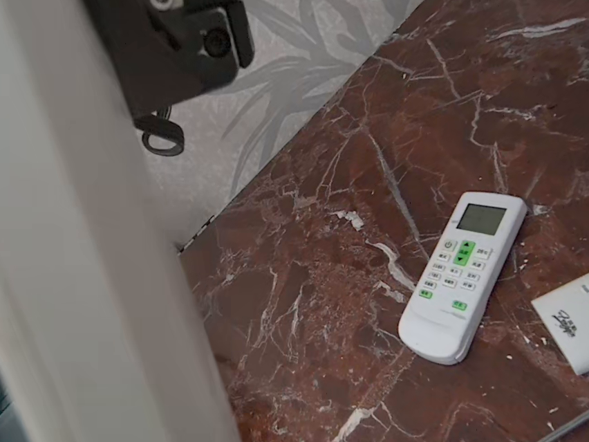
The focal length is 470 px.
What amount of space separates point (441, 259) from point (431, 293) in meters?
0.03

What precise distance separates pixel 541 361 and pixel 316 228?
10.83 inches

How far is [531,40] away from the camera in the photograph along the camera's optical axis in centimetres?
52.9

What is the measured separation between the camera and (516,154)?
1.497 feet

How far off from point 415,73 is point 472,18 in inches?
3.75

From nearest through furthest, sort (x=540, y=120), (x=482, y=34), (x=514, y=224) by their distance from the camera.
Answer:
(x=514, y=224)
(x=540, y=120)
(x=482, y=34)

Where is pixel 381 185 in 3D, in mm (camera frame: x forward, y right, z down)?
(541, 97, -39)

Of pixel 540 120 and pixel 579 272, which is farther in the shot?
pixel 540 120

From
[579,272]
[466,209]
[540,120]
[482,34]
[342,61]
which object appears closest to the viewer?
[579,272]

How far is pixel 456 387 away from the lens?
1.219ft

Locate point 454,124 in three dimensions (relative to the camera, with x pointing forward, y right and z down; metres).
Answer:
(0.526, 0.173, -0.100)

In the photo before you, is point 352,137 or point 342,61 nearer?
point 352,137

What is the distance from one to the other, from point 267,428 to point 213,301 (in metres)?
0.20

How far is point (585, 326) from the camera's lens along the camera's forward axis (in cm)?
32.9

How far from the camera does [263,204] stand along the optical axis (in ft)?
2.16

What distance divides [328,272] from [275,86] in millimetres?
359

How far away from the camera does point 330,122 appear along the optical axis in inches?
26.42

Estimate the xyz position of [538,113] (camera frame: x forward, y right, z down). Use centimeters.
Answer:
(46.9, 23.4, -9.8)

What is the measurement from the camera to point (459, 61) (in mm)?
579

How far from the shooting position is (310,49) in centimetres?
75.3

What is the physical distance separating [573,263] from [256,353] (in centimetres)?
30.5

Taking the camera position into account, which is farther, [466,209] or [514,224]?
[466,209]

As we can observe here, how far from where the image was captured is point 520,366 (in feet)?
1.16
